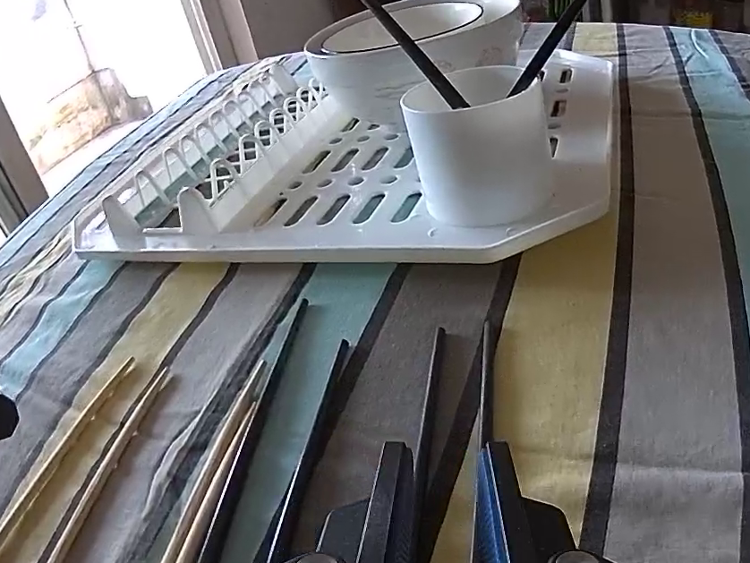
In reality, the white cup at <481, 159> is 2.5 inches wide.
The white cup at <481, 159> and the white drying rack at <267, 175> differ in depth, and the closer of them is the white cup.
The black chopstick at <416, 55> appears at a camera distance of 10.2 inches.
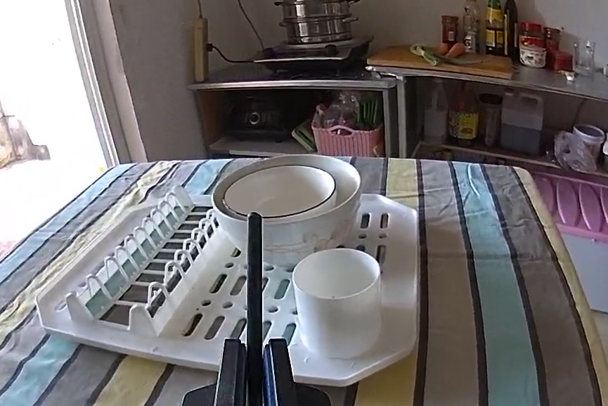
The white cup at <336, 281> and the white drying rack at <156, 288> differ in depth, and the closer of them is the white cup.
